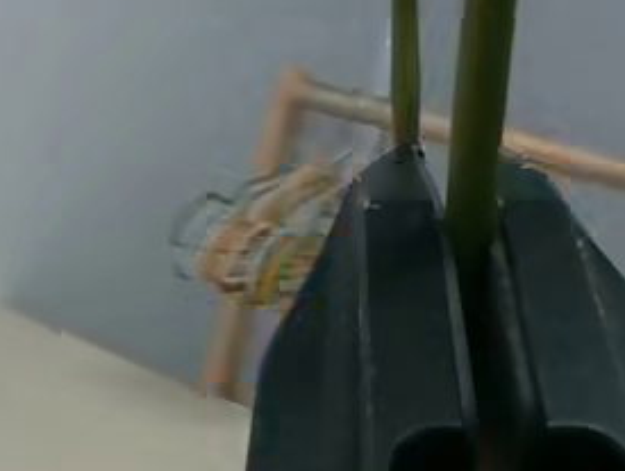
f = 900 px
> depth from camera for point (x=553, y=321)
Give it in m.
0.065 m
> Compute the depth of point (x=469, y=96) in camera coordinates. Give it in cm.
6.9 cm
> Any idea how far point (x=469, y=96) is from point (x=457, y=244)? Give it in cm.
1.2 cm
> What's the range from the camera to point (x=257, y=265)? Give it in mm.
731 mm
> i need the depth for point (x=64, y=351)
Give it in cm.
89.1 cm
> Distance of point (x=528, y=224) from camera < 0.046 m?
no
